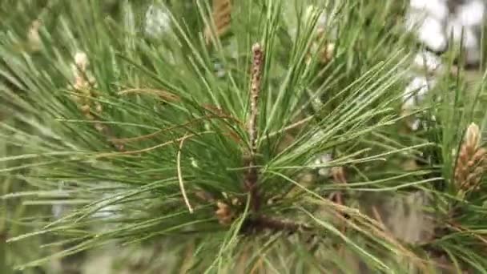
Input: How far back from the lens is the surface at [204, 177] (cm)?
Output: Around 82.3cm.
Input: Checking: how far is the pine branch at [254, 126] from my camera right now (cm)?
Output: Around 81.3cm.
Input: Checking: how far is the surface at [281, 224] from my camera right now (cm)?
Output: Around 89.8cm.
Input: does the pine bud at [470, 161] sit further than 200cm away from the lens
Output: Nope.
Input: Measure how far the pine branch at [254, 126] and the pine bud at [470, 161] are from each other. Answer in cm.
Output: Around 16.2cm.
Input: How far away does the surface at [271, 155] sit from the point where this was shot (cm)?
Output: Around 83.1cm.
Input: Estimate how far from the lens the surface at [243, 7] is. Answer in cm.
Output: Around 85.9cm.
